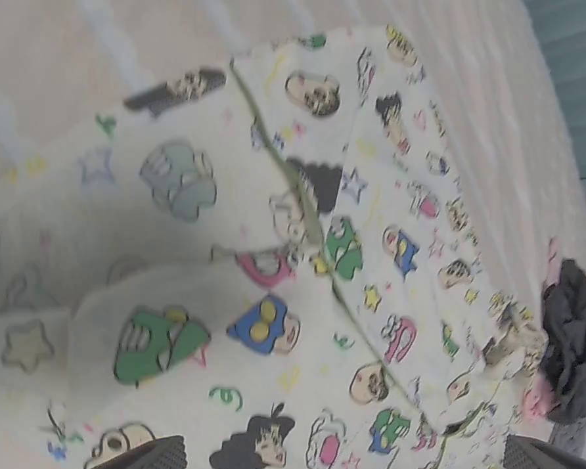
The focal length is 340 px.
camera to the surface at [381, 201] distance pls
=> Approximately 289 mm.
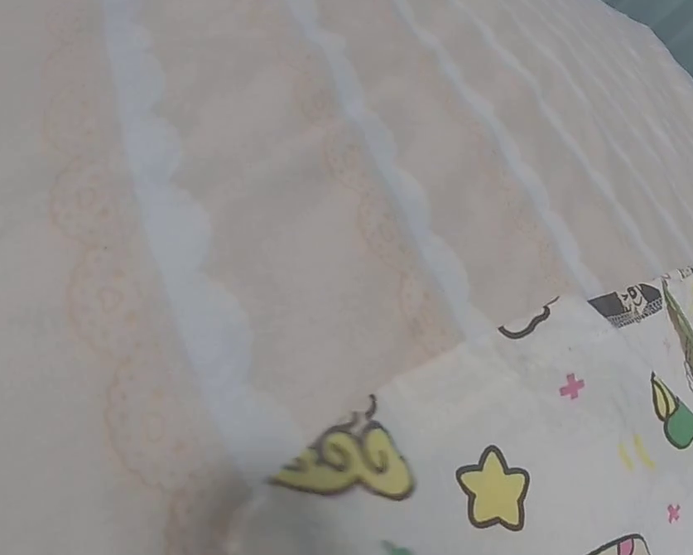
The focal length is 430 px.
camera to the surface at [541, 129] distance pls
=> Approximately 231 mm.
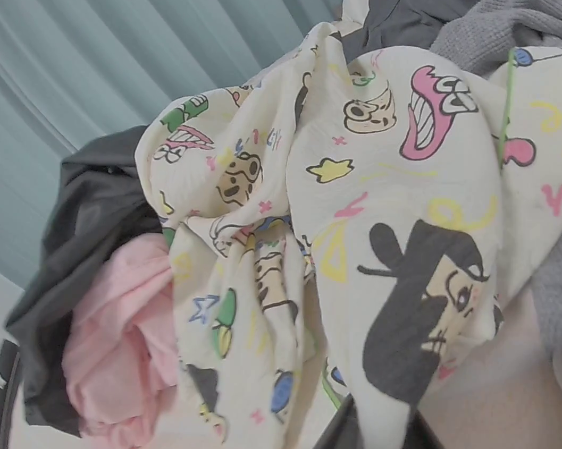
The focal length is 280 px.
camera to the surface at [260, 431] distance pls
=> Approximately 116 mm.
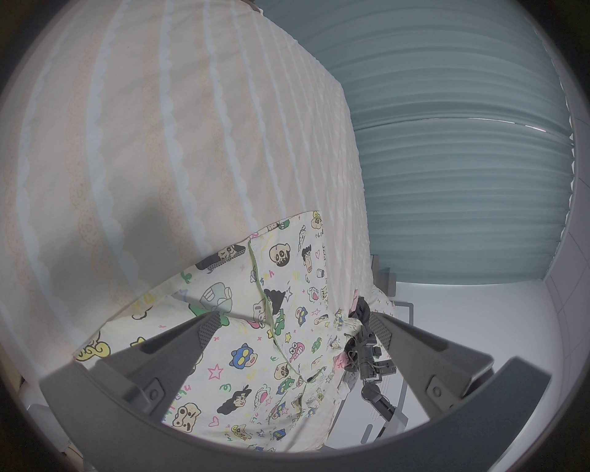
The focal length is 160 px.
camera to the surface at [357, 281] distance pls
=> Approximately 833 mm.
